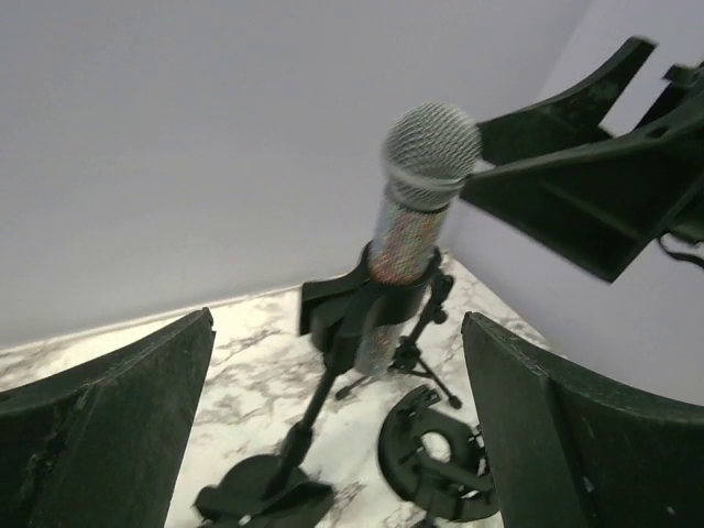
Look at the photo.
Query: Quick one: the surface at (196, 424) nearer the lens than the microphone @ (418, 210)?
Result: no
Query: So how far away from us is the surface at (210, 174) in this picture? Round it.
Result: The surface at (210, 174) sits about 21 inches away.
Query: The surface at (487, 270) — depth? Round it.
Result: 40 inches.
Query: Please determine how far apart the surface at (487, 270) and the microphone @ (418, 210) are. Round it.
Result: I get 33 inches.
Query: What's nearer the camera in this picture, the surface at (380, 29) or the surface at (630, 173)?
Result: Looks like the surface at (630, 173).
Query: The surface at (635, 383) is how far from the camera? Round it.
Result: Roughly 32 inches from the viewpoint.
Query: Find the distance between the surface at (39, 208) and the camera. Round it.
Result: Roughly 17 inches.
